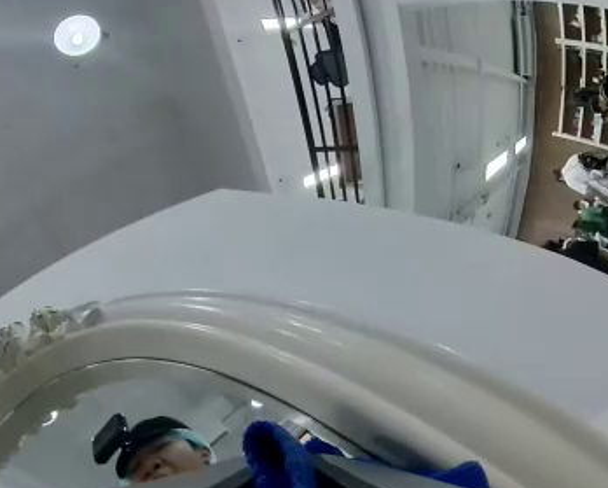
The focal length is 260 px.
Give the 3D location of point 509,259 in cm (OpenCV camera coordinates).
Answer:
(19.9, 0.4, 22.7)

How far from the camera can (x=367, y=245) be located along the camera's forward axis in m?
0.292

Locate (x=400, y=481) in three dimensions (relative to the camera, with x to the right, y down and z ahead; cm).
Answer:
(3.4, 7.5, 6.1)

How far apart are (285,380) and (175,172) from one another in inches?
158.77

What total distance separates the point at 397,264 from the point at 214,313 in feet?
0.556

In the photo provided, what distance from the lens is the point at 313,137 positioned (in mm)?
3221

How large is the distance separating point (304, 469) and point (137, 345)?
0.592 ft

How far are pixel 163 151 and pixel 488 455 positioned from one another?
4090 millimetres

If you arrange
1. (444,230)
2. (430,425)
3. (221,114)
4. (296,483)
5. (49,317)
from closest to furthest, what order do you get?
(296,483) → (430,425) → (49,317) → (444,230) → (221,114)

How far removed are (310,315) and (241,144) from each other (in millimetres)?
4426

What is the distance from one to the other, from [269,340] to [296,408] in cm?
4.2

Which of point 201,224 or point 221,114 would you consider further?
point 221,114

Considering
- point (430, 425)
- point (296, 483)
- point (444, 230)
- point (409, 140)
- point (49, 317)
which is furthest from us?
point (409, 140)

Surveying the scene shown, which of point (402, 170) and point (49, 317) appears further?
point (402, 170)

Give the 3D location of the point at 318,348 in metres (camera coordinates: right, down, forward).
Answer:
(0.008, 0.052, 0.126)

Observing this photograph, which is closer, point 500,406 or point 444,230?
point 500,406

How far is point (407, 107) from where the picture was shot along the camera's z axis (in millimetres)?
2048

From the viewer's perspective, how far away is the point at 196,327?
6.44 inches

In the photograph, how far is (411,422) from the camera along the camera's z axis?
91mm

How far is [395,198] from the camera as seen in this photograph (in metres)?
2.485

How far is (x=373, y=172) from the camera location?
2455 millimetres

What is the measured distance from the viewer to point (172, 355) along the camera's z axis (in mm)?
177

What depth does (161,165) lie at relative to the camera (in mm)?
3429
